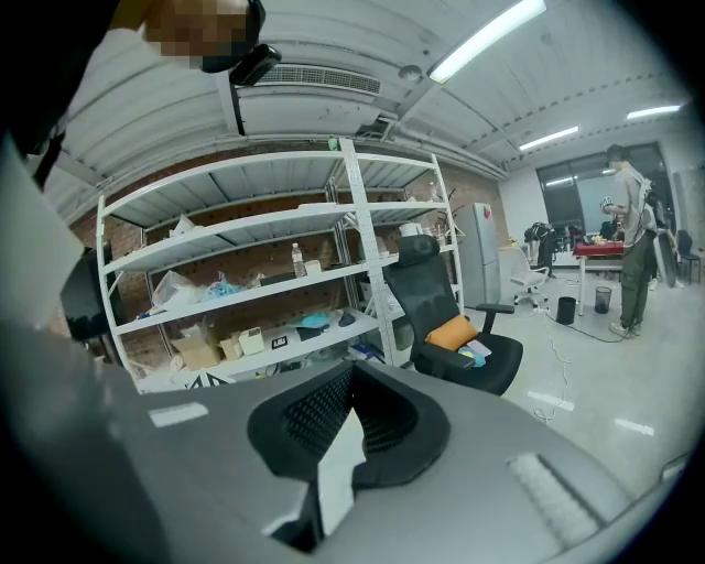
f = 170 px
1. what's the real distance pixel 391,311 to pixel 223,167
153 centimetres
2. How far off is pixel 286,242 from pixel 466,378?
168 centimetres
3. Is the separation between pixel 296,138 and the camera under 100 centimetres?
nope
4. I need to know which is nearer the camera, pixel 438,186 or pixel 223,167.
pixel 223,167
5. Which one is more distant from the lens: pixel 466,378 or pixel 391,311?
pixel 391,311
